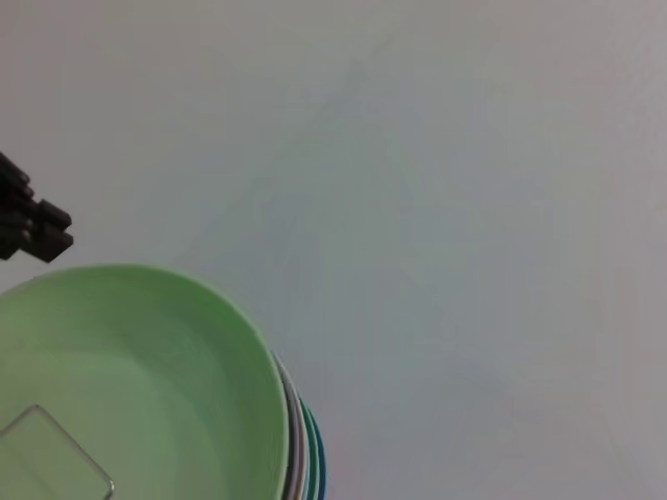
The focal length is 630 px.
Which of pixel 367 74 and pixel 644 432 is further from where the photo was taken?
pixel 367 74

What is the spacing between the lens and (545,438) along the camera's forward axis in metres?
0.526

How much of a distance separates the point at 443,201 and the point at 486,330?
13.8 cm

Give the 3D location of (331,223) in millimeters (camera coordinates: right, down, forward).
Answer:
(-9, -28, 633)

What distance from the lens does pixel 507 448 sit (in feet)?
1.728

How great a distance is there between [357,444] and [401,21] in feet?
1.538

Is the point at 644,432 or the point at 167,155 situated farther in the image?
the point at 167,155

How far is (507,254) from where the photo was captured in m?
0.599

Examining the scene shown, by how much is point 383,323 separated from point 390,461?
12.2 cm

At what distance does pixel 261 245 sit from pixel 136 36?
0.306 metres

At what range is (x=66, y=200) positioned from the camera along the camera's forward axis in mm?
654

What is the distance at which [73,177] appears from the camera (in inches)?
26.26

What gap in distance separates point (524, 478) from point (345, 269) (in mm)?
240

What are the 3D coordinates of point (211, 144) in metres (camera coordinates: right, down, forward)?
(-0.140, -0.116, 0.681)

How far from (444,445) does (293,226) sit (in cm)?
25.3

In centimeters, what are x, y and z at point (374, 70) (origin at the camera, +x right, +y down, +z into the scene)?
(3.8, -20.2, 70.4)

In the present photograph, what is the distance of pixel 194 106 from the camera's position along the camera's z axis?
700mm

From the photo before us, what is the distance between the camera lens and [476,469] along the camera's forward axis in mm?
521

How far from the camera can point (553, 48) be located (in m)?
0.688

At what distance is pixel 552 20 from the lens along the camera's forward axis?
70.1 cm
